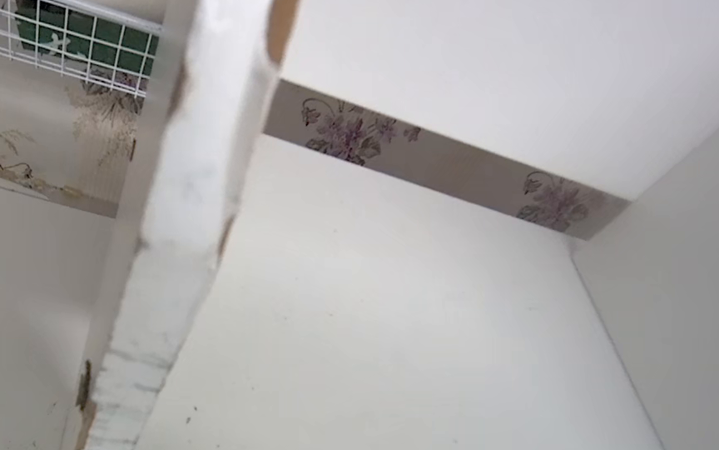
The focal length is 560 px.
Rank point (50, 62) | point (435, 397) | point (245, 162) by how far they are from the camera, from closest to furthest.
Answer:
point (245, 162) → point (435, 397) → point (50, 62)

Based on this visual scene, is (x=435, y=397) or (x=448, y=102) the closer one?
(x=435, y=397)

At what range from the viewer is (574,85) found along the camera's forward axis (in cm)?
22.4

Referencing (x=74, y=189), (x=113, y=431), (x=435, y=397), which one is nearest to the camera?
(x=113, y=431)

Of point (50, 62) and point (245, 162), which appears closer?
point (245, 162)

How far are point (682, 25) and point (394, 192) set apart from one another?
0.311 feet

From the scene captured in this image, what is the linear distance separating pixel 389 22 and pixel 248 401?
11.8cm

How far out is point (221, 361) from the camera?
0.484ft

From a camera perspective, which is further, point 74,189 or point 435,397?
point 74,189

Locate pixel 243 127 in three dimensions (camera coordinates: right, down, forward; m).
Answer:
(-0.013, -0.010, 0.064)

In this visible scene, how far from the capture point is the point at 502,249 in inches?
10.16

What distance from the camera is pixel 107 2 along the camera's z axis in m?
0.245

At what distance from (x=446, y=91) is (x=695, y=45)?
7.1 cm

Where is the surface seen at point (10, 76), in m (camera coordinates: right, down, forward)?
(-0.294, -0.124, 0.440)

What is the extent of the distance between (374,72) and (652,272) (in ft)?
0.406

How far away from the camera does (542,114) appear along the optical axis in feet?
0.753

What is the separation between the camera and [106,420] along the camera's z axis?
89mm

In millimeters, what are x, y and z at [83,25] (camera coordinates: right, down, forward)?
(-126, -88, 251)

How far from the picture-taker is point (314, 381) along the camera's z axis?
159 millimetres

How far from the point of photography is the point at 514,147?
23.7 cm

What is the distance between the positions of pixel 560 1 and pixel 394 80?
0.049 m

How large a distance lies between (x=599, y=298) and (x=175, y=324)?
218mm

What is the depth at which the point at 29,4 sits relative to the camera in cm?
24.0
